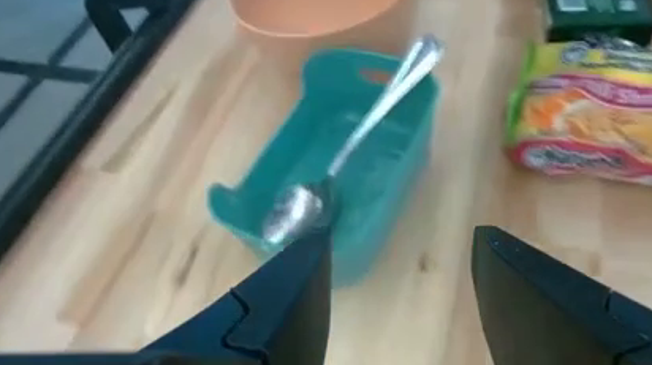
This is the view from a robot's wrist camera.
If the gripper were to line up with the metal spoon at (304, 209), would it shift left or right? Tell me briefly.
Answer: Horizontally, the metal spoon at (304, 209) is offset from the gripper to the left.
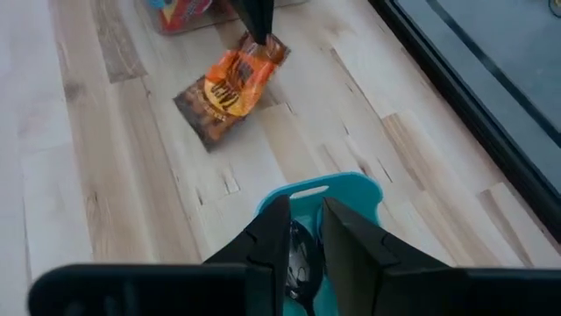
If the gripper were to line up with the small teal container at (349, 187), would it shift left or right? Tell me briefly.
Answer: Horizontally, the small teal container at (349, 187) is offset from the gripper to the right.
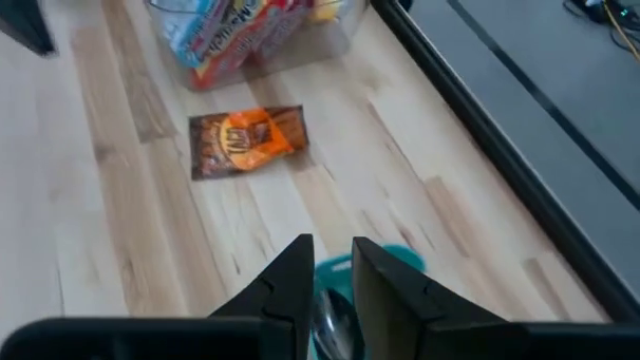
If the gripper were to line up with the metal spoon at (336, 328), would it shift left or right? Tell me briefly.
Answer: Horizontally, the metal spoon at (336, 328) is offset from the gripper to the right.
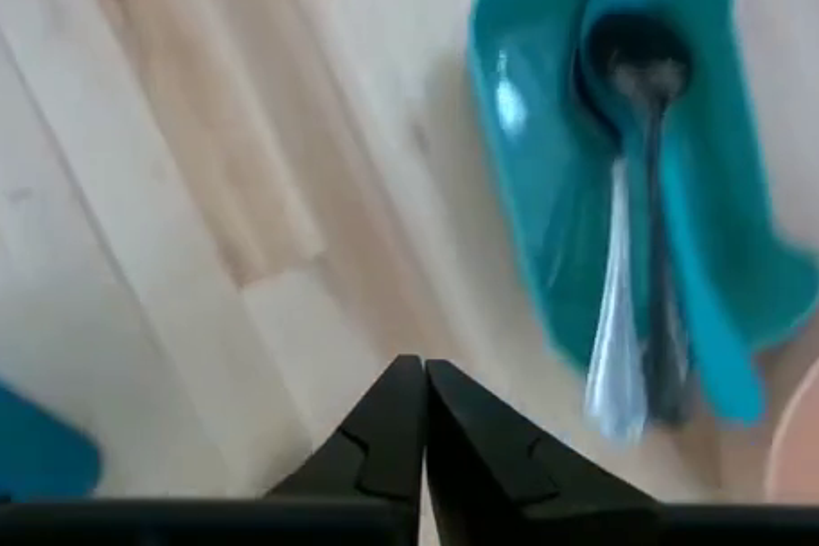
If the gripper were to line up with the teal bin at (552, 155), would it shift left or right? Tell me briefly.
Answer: Horizontally, the teal bin at (552, 155) is offset from the gripper to the right.
